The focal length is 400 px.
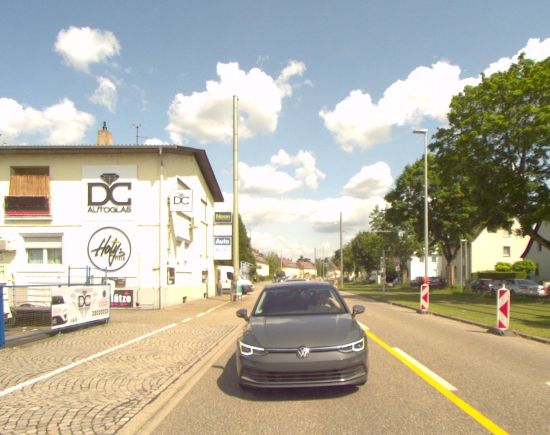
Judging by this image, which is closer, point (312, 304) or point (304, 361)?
point (304, 361)

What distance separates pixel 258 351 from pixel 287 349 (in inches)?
13.9

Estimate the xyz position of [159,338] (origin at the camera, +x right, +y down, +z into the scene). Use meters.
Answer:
(-3.03, 3.20, 10.22)

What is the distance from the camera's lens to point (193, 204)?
22936mm

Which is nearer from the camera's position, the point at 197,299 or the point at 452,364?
the point at 452,364

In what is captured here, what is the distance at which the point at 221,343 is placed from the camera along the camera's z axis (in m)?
9.75

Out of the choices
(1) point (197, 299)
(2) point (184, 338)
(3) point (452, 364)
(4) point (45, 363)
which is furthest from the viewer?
(1) point (197, 299)

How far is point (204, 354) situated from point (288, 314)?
2.07 meters

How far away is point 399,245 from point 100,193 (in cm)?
4592

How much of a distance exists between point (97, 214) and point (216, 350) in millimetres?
12196

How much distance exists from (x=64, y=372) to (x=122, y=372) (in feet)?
3.16

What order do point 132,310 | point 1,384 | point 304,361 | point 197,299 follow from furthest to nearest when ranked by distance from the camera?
1. point 197,299
2. point 132,310
3. point 1,384
4. point 304,361

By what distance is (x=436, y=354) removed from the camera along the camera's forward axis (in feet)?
24.9

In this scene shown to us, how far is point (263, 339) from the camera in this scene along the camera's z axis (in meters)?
4.99

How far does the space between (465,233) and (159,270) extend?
28.8 m

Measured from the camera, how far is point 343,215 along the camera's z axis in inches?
2086

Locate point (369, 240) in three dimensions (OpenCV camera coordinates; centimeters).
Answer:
(1741, 445, 7206)

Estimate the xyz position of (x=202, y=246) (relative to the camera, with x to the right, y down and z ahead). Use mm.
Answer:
(-4443, 1924, 25128)

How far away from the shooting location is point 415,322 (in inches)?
530

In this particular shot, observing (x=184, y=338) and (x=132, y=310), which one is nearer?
(x=184, y=338)

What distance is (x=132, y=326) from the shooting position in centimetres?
1281

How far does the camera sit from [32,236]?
18588mm

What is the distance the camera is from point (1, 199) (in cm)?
1884
